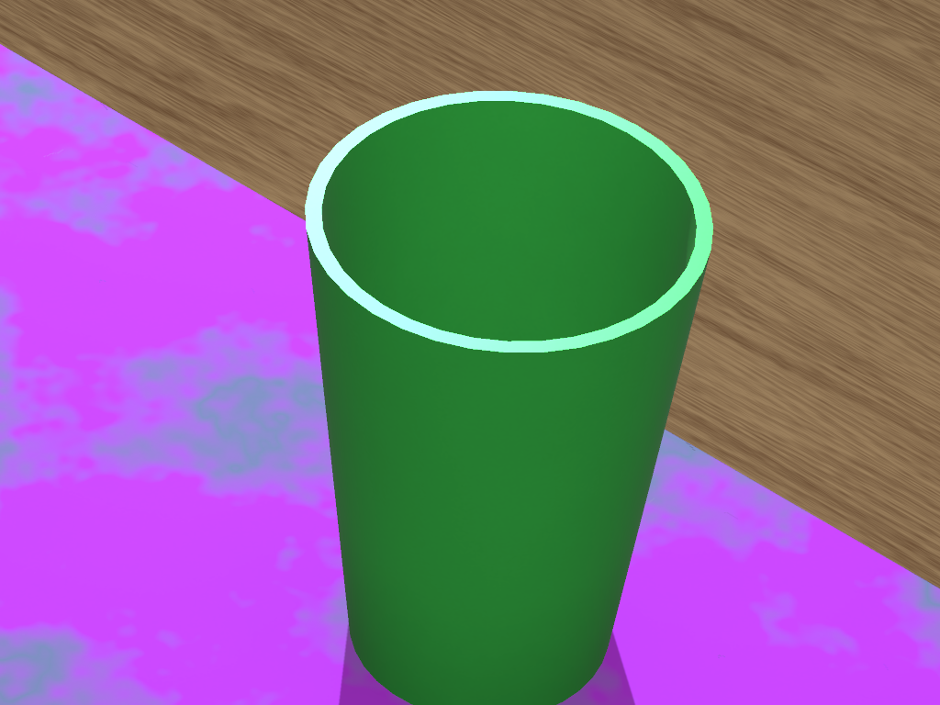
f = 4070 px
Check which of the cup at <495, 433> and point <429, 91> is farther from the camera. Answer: point <429, 91>
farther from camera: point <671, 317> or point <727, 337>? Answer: point <727, 337>
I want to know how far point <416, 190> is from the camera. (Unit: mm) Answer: 769 mm
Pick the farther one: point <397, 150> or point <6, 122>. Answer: point <6, 122>
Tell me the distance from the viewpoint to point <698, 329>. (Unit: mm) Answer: 2064 mm
